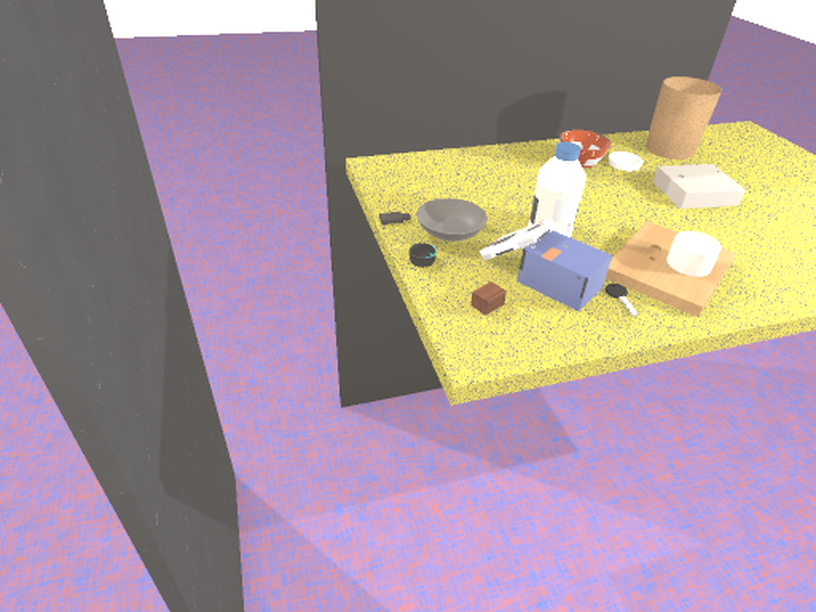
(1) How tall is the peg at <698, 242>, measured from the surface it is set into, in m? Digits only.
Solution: 0.032
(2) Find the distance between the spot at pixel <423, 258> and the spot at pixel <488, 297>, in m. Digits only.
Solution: 0.110
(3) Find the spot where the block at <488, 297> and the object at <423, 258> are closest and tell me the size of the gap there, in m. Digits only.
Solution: 0.086
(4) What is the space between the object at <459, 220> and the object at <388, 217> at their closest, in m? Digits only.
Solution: 0.019
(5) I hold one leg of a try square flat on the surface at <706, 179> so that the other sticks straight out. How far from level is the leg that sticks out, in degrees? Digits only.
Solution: 90
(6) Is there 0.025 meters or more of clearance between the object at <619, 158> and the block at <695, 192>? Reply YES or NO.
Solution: YES
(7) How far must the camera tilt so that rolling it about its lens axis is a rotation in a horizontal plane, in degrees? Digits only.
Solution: 51
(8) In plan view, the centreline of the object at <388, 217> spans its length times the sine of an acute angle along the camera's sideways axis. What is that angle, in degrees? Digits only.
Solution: 74
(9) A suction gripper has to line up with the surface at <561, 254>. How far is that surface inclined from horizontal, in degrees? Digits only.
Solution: 0
